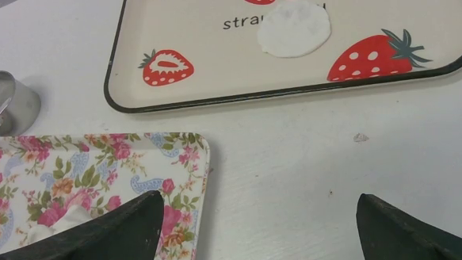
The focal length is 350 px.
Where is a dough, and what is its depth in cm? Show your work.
Location: (295, 27)
Edge pixels: (257, 33), (330, 24)
Size in the image = √((330 − 257)² + (33 − 24)²) = 74 px
True size ≈ 7.2 cm
Distance from the camera = focal length × true size ÷ size in the image = 350 × 7.2 ÷ 74 = 34.1 cm
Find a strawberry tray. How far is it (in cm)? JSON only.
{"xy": [190, 61], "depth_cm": 35.8}
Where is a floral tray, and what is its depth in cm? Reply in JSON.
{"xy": [22, 177], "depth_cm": 35.9}
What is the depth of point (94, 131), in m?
0.361
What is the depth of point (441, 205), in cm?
25.1
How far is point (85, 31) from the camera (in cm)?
42.5
